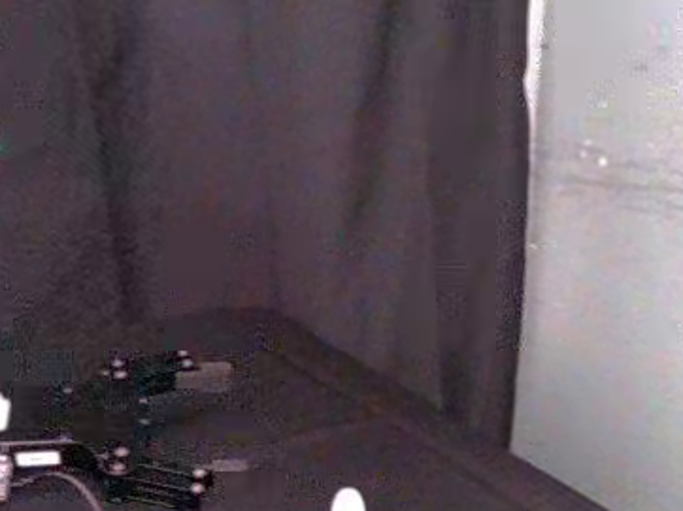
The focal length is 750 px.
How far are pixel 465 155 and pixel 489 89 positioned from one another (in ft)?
0.261

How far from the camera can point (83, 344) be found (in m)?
0.827

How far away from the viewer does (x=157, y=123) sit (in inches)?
33.15

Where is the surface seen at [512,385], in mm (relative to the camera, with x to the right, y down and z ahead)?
(223, 172, 983)

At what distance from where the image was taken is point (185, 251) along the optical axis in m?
0.900

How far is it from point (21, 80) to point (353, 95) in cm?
36.8

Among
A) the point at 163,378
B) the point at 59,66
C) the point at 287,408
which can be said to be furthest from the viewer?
the point at 59,66

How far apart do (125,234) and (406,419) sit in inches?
16.19

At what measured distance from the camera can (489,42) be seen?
878mm

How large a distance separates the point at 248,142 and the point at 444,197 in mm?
249

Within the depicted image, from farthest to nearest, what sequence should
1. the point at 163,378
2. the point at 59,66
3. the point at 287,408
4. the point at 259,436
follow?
the point at 59,66 → the point at 287,408 → the point at 259,436 → the point at 163,378

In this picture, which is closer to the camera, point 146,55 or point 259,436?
point 259,436

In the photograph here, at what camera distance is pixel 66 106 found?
78.6cm

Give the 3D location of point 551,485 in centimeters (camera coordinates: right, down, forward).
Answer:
(15.4, 17.0, 54.6)

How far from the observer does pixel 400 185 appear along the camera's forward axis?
93.5 centimetres

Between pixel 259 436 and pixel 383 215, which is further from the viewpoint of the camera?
pixel 383 215

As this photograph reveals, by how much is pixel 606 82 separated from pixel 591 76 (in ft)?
0.069

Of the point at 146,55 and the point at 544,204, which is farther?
the point at 544,204

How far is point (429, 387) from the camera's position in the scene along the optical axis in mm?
1005

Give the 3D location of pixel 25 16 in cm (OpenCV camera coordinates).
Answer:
(-31.7, -24.0, 74.2)

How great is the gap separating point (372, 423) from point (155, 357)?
0.254 metres

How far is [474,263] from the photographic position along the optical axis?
0.940 meters

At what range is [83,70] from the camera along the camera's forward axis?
78.6cm
